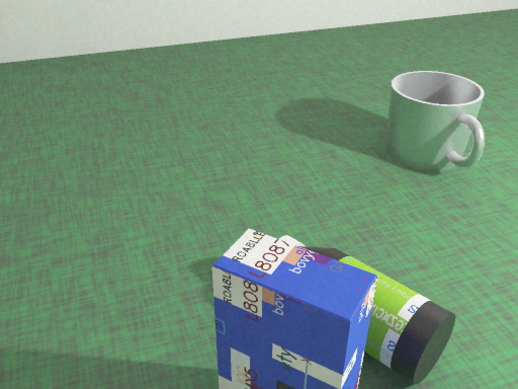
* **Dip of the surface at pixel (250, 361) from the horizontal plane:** 90 deg
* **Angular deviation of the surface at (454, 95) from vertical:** 4 deg
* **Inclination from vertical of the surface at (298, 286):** 90 deg
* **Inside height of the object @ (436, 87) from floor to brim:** 0.069 meters
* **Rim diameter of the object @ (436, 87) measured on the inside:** 0.081 meters
